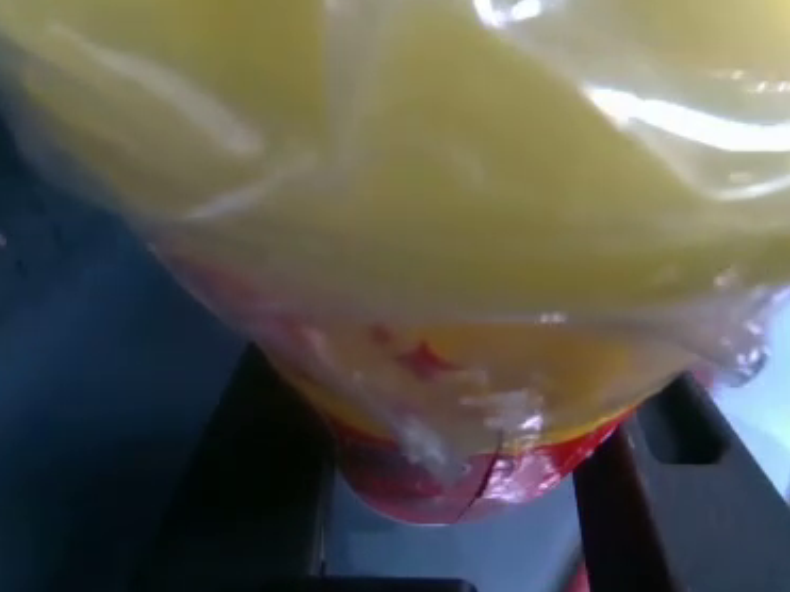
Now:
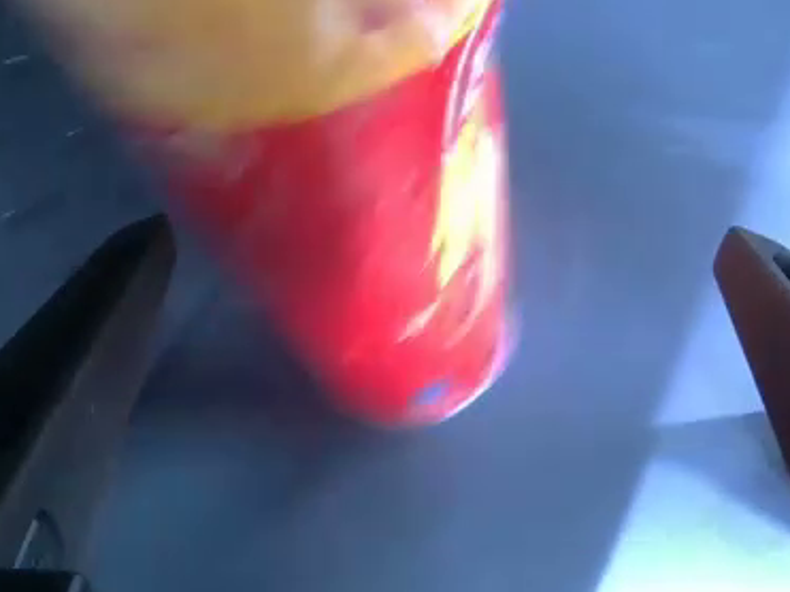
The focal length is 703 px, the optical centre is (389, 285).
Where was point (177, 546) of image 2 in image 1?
[103, 290]
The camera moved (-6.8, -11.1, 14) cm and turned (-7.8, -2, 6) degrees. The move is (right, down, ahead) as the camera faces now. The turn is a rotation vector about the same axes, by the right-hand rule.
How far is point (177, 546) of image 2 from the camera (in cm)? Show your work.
Match in image 1: (103, 290)
Lens distortion: small
With the camera's turn undone = (103, 290) rotated by (7.8, 2, -6) degrees = (127, 223)
Shift in y = 223 - 546 = -323 px
Pixels from centre = 223 - 285 = -62 px
Depth = (focal length * move down - pixels from centre * move ahead) / shift = (703 * (-11.1) - (-62) * 14) / (-323) = (-7803.3 - (-868)) / (-323) = -6935.3 / (-323) = 21.5 cm
